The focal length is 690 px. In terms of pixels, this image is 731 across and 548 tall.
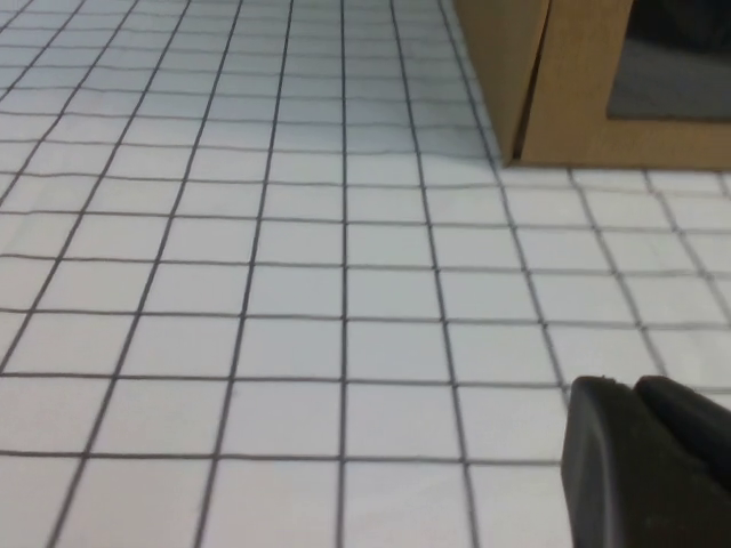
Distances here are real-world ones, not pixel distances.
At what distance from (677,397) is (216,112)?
43.9 centimetres

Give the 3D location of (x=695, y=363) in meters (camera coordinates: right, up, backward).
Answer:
(0.149, -0.038, -0.319)

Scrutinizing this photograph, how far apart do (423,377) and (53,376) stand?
15.7 centimetres

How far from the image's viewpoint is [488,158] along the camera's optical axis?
0.46 m

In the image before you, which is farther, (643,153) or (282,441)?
(643,153)

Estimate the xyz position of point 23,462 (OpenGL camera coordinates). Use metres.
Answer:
(-0.128, -0.068, -0.262)

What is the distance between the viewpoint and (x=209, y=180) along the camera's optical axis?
42.3cm

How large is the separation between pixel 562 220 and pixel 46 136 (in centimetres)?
33.3

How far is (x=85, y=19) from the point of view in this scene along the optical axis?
24.68 inches

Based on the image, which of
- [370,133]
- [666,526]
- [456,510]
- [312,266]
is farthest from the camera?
[370,133]

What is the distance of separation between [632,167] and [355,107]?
0.20m

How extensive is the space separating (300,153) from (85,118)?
0.15m

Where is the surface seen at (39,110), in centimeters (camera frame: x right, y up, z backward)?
(-22.8, 11.9, -48.7)

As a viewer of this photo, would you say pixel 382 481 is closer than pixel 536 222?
Yes

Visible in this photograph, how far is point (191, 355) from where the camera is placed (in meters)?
0.31

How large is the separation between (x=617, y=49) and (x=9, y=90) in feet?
1.37

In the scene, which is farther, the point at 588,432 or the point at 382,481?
the point at 382,481

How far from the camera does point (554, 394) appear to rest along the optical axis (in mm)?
300

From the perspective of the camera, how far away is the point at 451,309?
33.9cm

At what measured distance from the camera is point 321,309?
0.34 meters

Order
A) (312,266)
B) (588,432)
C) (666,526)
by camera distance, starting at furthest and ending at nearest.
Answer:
(312,266)
(588,432)
(666,526)

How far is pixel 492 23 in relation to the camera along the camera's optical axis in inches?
19.38

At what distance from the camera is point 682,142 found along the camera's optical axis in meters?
0.43
